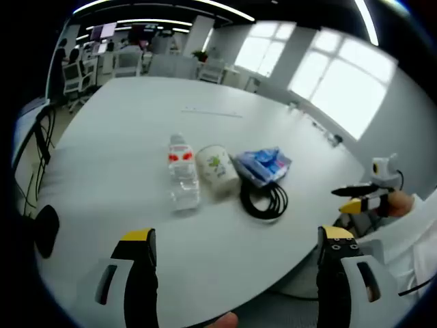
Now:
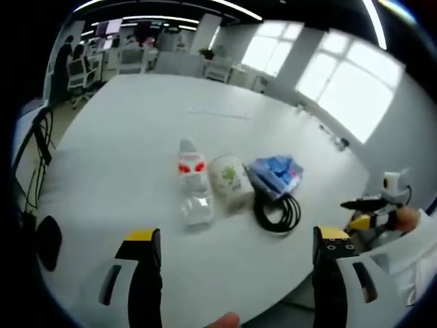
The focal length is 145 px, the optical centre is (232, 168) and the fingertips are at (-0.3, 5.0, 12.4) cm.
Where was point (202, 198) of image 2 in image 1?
[189, 185]
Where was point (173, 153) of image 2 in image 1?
[165, 147]
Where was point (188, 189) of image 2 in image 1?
[177, 177]
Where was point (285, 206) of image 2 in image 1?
[272, 194]
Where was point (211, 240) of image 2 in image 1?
[199, 225]
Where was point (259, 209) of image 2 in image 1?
[246, 197]
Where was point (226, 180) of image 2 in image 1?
[212, 168]
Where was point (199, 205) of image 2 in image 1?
[187, 191]
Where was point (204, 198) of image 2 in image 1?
[191, 185]
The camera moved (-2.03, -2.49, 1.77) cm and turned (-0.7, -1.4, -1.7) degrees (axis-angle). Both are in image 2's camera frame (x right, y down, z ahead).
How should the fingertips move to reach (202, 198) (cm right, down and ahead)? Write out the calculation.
In image 1: (189, 185)
Lens distortion: small
Corrected for the turn = (189, 185) rotated by (0.7, 1.4, 1.7) degrees = (192, 182)
Disparity in y = 182 - 198 = -16 px
Pixels from centre = 182 - 168 = 14 px
Depth = (focal length * move down - pixels from centre * move ahead) / disparity = (145 * (-2.49) - 14 * 1.77) / (-16) = (-361.05 - 24.78) / (-16) = -385.83 / (-16) = 24.1 cm
Right of the camera ~ -5.1 cm
Down from the camera ~ 5.2 cm
From the fingertips = (right, down, depth) - fingertips = (-5.1, 5.2, 24.1) - (-0.3, 5.0, 12.4) = (-4.8, 0.2, 11.7) cm
Between the fingers? no
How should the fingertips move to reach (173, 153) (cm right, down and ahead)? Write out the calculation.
In image 1: (165, 147)
Lens distortion: small
Corrected for the turn = (165, 147) rotated by (0.7, 1.4, 1.7) degrees = (170, 144)
Disparity in y = 144 - 153 = -9 px, too small to triangulate
Depth by eye ~ 31.5 cm
Right of the camera ~ -13.5 cm
Down from the camera ~ -3.4 cm
From the fingertips = (right, down, depth) - fingertips = (-13.5, -3.4, 31.5) - (-0.3, 5.0, 12.4) = (-13.2, -8.4, 19.1) cm
Between the fingers? no
